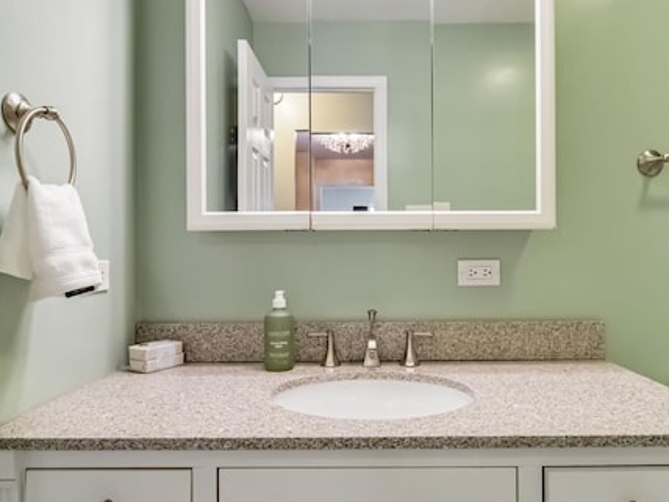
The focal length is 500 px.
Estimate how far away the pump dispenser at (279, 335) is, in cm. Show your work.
Opposite edges: (280, 289), (279, 372)
Physical span ≈ 21.4 cm
Apparent span = √((280 - 279)² + (372 - 289)²) = 83 px
Depth = focal length · physical span / apparent span = 500 · 21.4 / 83 = 128.9 cm
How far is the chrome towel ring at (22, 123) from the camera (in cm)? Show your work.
Opposite edges: (6, 94), (74, 184)
Physical span ≈ 20.0 cm
Apparent span = √((74 - 6)² + (184 - 94)²) = 113 px
Depth = focal length · physical span / apparent span = 500 · 20.0 / 113 = 88.5 cm
